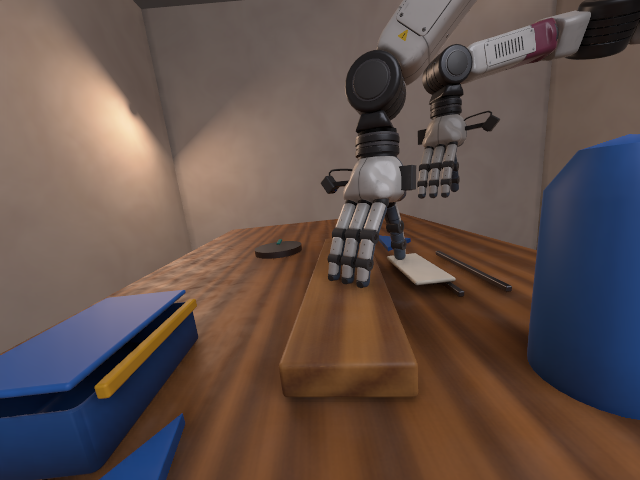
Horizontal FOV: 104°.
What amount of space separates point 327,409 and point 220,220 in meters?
2.386

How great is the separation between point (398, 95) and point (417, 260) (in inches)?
9.68

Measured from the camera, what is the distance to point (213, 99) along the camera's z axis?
7.015 ft

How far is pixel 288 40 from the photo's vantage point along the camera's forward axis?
81.52 inches

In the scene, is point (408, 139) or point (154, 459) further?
point (408, 139)

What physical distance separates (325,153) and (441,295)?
6.958ft

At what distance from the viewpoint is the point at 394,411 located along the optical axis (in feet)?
0.557

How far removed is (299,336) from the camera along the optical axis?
0.215 metres

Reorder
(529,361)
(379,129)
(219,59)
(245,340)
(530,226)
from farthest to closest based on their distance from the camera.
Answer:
(530,226), (219,59), (379,129), (245,340), (529,361)

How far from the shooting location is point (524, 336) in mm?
231

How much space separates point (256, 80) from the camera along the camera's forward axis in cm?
212.2

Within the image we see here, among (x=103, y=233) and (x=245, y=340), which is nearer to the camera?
(x=245, y=340)

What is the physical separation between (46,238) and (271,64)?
194.7cm

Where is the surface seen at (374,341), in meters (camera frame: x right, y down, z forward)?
(0.043, 0.080, 0.198)

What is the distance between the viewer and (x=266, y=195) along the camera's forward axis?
7.607 feet

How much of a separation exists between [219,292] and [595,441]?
0.421m

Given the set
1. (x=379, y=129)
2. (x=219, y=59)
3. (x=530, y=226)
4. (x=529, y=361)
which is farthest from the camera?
(x=530, y=226)

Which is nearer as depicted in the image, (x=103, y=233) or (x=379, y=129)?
(x=379, y=129)

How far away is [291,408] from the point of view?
180 millimetres

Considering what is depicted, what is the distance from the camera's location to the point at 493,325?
25.2 cm

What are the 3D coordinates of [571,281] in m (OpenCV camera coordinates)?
(0.158, 0.026, 0.157)

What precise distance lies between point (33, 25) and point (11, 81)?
348mm

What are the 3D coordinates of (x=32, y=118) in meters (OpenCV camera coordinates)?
(-1.270, -0.537, 1.104)
